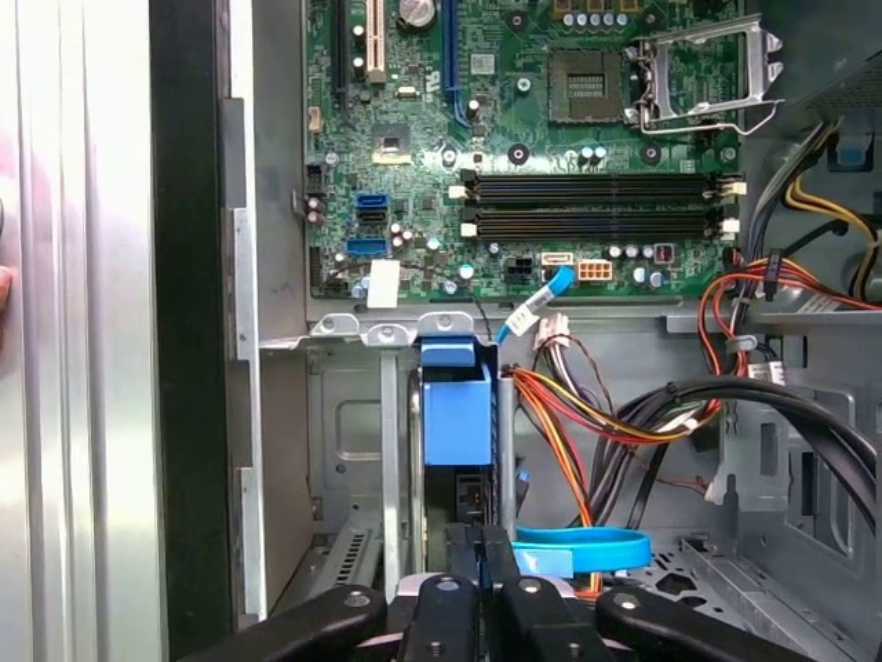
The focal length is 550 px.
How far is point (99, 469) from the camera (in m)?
0.34
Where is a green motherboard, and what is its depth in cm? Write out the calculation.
Pixel: (476, 152)
Endpoints: (308, 150), (737, 150)
Size in pixels = 737 − 308 = 429 px
True size ≈ 24.5 cm
Depth = focal length × true size ÷ size in pixels = 550 × 24.5 ÷ 429 = 31.4 cm
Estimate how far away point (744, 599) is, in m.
0.25
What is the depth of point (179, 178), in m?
0.15
